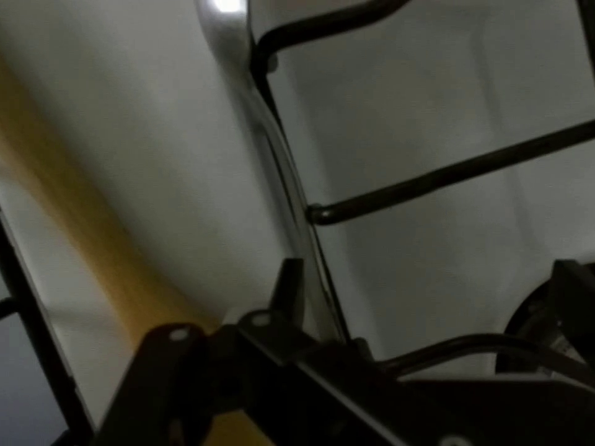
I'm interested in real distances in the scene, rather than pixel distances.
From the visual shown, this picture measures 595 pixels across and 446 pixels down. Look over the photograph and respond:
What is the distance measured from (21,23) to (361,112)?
12.9 centimetres

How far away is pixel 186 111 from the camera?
17.4cm

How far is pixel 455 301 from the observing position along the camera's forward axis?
0.21 meters

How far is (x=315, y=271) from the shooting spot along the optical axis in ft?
0.61

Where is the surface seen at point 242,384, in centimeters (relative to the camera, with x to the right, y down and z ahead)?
(-1.4, 4.1, 11.8)

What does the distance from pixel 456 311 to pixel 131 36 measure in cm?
17.8

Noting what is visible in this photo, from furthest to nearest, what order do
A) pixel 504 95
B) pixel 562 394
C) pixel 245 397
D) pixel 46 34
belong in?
pixel 504 95 → pixel 46 34 → pixel 245 397 → pixel 562 394

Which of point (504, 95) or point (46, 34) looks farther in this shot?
point (504, 95)

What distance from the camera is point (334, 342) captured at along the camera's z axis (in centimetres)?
9.9

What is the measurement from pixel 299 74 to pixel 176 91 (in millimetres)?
52

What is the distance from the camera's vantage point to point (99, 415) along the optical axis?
7.49 inches

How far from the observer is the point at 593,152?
0.20m

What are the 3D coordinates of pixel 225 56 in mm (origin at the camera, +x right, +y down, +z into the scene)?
(-24, -57, 160)

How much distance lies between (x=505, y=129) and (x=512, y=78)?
0.02 meters

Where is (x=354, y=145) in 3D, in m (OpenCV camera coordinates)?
(0.025, -0.034, 0.198)

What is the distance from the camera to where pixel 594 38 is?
14.8cm

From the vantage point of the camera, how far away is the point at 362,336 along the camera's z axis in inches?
8.17

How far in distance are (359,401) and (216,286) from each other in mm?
113

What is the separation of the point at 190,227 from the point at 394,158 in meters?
0.09

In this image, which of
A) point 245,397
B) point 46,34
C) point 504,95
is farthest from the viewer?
point 504,95

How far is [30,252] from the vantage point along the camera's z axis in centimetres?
18.2

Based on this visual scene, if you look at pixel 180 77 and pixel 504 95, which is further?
pixel 504 95

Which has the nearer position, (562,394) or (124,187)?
(562,394)
